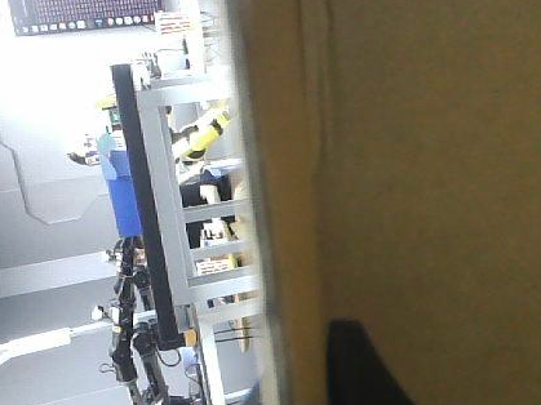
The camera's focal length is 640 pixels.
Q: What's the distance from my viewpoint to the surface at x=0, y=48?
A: 4.439 meters.
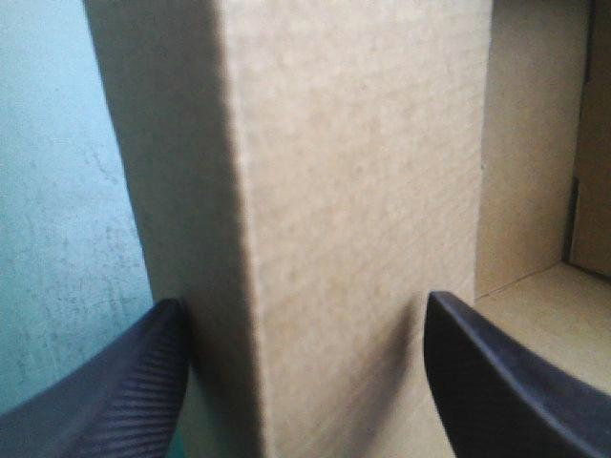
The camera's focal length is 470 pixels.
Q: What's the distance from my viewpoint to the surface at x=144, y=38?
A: 0.097 meters.
